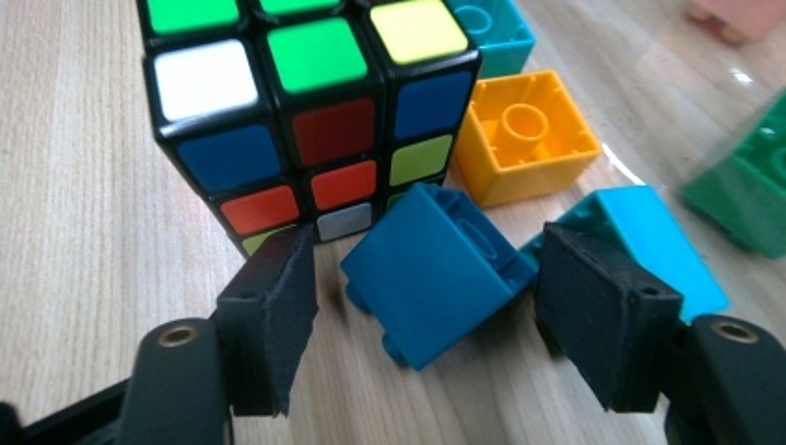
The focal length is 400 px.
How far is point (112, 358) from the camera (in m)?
0.10
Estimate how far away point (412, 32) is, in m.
0.07
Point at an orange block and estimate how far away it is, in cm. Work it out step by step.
Pixel: (527, 145)
Endpoints: (511, 76), (536, 193)
Size in the image = √((536 − 511)² + (193 − 76)²) = 120 px
True size ≈ 3.5 cm
Distance = focal length × true size / size in the image = 400 × 3.5 / 120 = 11.7 cm
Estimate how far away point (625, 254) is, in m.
0.07
